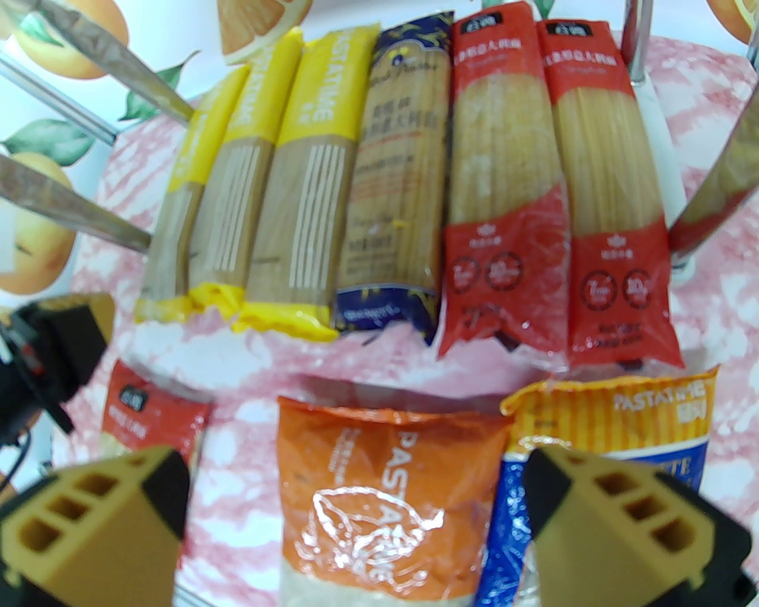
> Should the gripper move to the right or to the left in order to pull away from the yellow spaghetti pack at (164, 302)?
Right
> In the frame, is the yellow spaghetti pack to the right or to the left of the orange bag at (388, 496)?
Left
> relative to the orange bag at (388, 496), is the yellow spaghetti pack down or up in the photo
Up
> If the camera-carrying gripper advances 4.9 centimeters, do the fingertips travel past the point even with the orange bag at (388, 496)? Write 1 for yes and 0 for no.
0
